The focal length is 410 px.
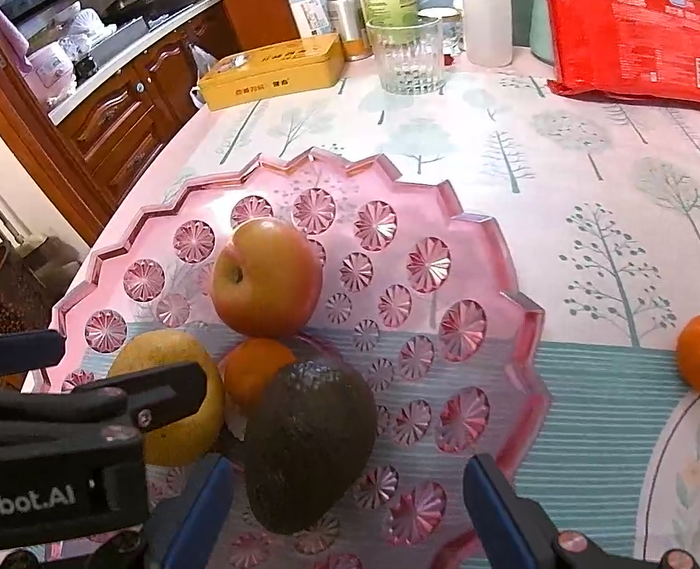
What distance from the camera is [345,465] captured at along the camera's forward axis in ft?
0.490

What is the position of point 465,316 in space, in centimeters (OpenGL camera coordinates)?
(5.2, -1.4, -17.9)

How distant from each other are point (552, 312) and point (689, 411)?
107 mm

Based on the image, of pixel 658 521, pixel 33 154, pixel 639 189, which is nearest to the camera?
pixel 658 521

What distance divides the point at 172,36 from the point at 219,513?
1828mm

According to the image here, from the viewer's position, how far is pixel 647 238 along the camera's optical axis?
9.64 inches

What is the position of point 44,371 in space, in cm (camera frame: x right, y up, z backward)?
(-18.7, -4.4, -19.1)

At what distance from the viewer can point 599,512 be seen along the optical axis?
148mm

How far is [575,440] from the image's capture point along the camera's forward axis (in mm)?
174

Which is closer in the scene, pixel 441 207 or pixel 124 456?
pixel 124 456

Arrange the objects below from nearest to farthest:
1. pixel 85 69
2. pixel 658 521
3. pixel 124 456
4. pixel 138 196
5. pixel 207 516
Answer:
pixel 124 456 → pixel 207 516 → pixel 658 521 → pixel 138 196 → pixel 85 69

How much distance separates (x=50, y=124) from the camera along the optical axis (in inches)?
32.38

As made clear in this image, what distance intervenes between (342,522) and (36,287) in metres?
1.284

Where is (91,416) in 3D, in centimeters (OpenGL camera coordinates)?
(-5.9, -2.8, -7.5)

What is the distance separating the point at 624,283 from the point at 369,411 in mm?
194

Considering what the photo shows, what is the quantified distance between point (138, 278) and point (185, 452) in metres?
0.130

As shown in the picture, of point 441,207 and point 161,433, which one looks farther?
point 441,207

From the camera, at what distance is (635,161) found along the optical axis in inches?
11.82

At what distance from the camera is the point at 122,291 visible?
9.45 inches

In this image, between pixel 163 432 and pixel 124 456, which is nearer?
pixel 124 456

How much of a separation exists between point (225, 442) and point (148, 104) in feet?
4.933

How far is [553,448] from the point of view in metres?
0.175

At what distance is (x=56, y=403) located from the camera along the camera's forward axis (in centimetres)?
7.2
